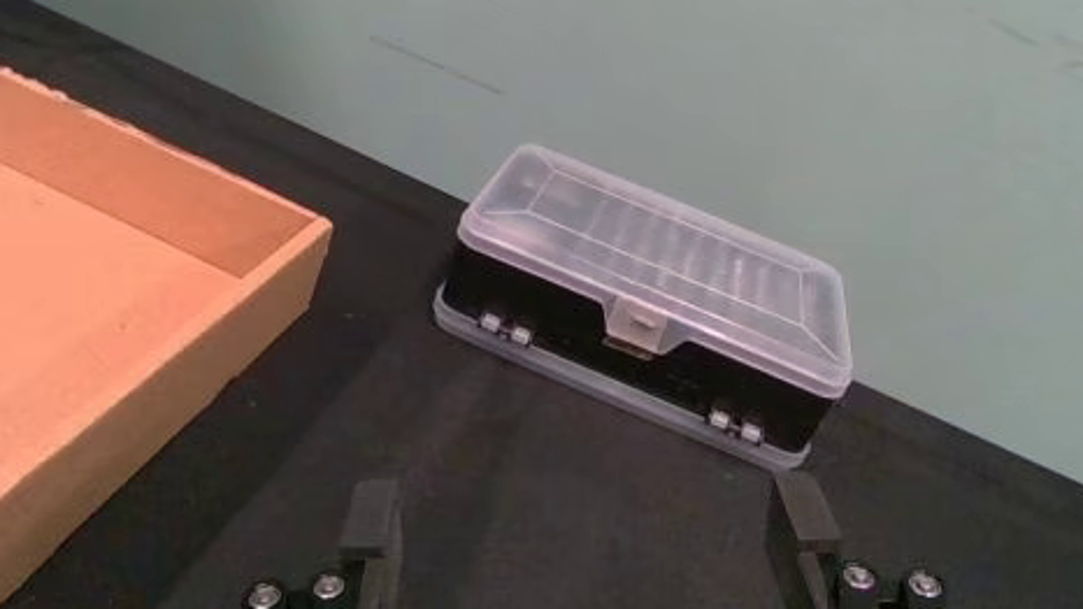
The actual length of the box located at 589,277 is close to 15.3 centimetres.
The picture puts the box located at 589,277 at a depth of 34.0 centimetres.
